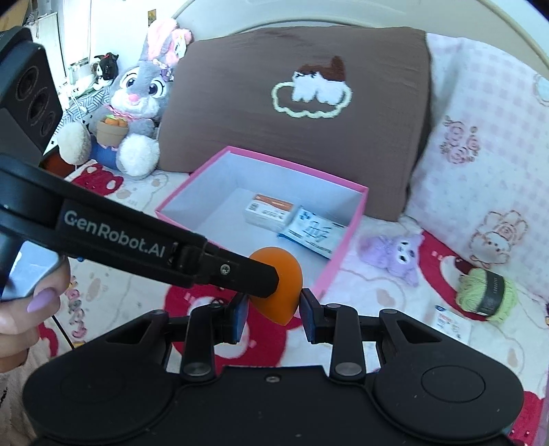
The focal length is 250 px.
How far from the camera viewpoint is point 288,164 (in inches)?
17.26

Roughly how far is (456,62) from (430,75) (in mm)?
59

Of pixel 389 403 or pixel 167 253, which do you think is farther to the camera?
pixel 167 253

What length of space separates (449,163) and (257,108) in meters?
0.37

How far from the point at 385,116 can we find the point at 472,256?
0.31 meters

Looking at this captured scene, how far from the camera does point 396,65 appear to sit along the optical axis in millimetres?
301

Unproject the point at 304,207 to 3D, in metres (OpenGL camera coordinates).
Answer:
(0.064, 0.057, -0.494)

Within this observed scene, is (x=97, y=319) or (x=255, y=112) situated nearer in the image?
(x=97, y=319)

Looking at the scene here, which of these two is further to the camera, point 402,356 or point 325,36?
point 325,36

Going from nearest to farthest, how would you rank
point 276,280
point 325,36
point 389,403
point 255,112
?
1. point 389,403
2. point 276,280
3. point 325,36
4. point 255,112

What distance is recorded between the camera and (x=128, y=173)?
1.916 ft

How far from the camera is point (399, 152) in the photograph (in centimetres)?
37.2

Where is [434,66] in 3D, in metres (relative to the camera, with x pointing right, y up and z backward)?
(0.265, 0.276, -0.282)

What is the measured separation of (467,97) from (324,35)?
0.27 m

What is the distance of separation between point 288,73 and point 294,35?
0.10 m

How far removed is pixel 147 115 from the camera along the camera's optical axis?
0.60 m

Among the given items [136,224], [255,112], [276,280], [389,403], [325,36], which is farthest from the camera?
[255,112]

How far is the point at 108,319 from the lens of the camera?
14.41 inches

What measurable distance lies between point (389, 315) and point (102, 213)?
102 mm

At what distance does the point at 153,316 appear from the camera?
80 millimetres

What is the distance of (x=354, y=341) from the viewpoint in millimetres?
69

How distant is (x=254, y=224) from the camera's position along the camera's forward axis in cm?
48.7

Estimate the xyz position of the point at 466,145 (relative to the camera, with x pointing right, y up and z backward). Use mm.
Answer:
(307, 143, -296)
